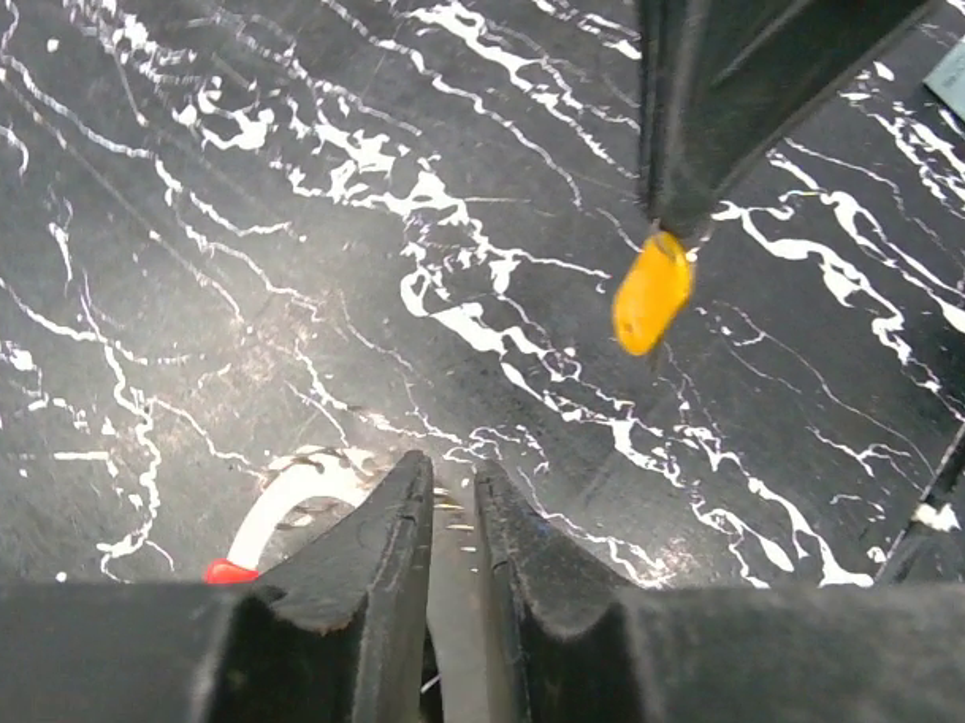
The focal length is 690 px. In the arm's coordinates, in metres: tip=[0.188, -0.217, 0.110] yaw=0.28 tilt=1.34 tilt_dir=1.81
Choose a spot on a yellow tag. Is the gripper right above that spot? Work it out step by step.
Yellow tag: at (648, 300)
Spot straight below the gripper: (408, 563)
Offset right in the image ≈ 0.059 m
Offset up in the image ≈ 0.059 m
Image right, in the arm's axes = (cos(yaw), sin(yaw)) = (cos(0.28), sin(0.28)) = (0.961, 0.276)
Image up, in the arm's axes = (-sin(yaw), cos(yaw)) = (-0.276, 0.961)
Move = offset right × image right + offset up × image up = 0.059 × (0.961, 0.276) + 0.059 × (-0.276, 0.961) = (0.040, 0.073) m
Goal = tip + move = (0.188, -0.217) + (0.040, 0.073) = (0.228, -0.144) m
Distance to move = √(0.040² + 0.073²) = 0.083 m
Lined up (within 0.02 m)? 0.083 ≥ 0.02, so no
